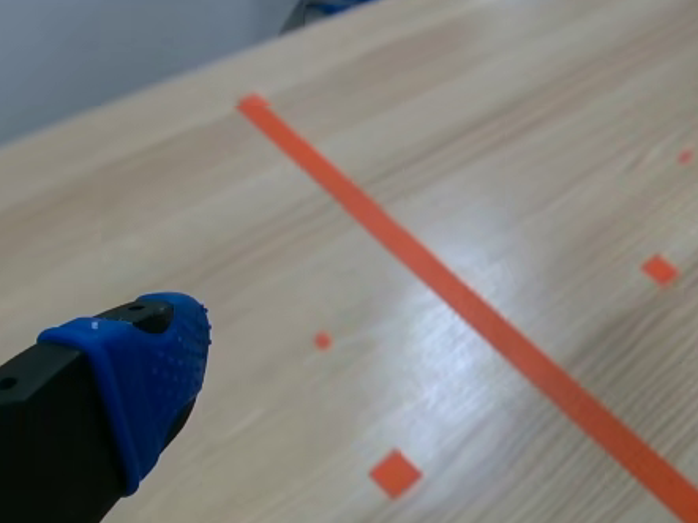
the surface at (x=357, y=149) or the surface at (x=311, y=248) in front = The surface at (x=311, y=248)
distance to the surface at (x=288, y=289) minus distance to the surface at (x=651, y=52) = -15.4 cm
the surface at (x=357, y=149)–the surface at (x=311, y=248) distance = 10.2 cm
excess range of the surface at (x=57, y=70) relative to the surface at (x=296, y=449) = 89.8 cm
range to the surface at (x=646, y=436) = 30.4 cm
